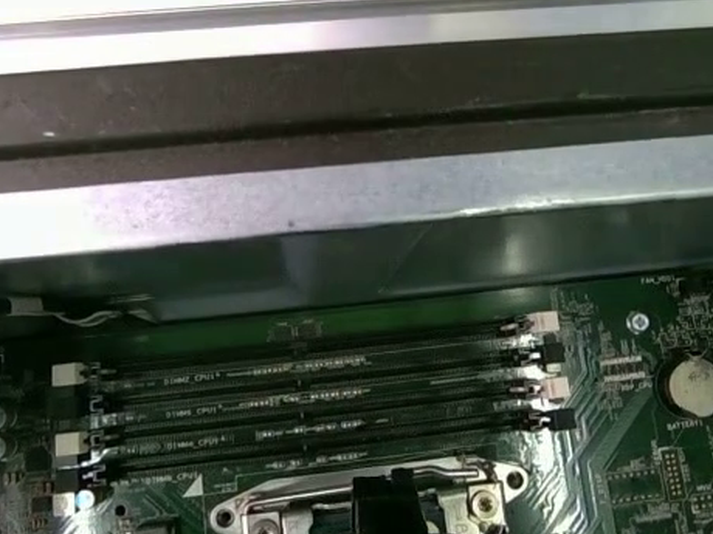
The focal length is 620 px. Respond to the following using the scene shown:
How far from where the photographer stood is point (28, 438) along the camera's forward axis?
0.193 m

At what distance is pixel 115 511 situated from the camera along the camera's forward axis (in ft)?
0.626

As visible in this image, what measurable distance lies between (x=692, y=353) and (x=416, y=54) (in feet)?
0.627

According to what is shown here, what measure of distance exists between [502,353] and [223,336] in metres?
0.093

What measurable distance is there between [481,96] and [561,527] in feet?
0.595

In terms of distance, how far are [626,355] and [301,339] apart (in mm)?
112

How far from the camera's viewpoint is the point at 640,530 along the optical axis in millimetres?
203

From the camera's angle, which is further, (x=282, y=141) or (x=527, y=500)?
(x=527, y=500)

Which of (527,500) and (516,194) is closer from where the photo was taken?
(516,194)

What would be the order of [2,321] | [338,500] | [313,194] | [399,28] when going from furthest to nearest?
1. [399,28]
2. [338,500]
3. [2,321]
4. [313,194]

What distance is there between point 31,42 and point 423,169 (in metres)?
0.235

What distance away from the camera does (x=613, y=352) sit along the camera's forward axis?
0.700 ft

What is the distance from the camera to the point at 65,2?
0.790ft

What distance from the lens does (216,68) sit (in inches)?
2.37

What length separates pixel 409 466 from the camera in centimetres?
19.9

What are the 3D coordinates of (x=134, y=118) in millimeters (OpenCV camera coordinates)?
(-21, -14, 59)

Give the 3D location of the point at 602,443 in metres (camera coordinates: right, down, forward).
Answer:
(0.083, 0.059, 0.207)

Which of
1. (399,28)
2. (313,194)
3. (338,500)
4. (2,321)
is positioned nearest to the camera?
(313,194)

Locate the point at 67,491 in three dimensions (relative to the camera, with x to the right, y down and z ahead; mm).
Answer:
(-83, 65, 175)

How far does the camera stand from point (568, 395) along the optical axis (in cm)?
19.2

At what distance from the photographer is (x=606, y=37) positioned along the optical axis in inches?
2.55

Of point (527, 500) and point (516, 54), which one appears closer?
point (516, 54)

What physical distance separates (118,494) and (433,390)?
10.5 centimetres
